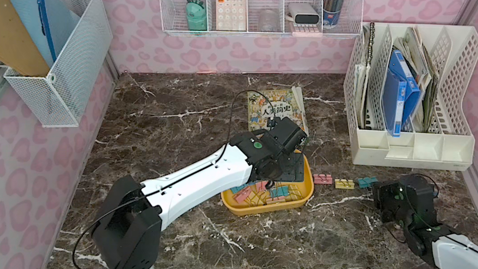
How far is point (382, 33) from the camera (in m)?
1.004
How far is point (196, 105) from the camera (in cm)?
114.7
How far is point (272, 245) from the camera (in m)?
0.849
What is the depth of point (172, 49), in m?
1.186
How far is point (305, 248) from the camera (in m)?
0.841
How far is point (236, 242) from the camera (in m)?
0.852
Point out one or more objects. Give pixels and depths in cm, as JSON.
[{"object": "white plastic file organizer", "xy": [406, 86], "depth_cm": 87.2}, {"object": "papers in file organizer", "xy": [410, 47], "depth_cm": 96.8}, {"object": "blue file folder", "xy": [400, 95], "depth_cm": 88.3}]
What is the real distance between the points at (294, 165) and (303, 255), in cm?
25.5
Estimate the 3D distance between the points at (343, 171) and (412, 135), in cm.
22.1
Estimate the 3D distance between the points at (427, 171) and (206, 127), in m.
0.676
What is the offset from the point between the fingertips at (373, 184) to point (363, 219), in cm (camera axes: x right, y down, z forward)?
-3.6, 8.8, -2.1
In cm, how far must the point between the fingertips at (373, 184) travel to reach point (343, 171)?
10.0
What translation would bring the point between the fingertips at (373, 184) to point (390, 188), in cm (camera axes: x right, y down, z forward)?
0.3, -1.7, -10.5
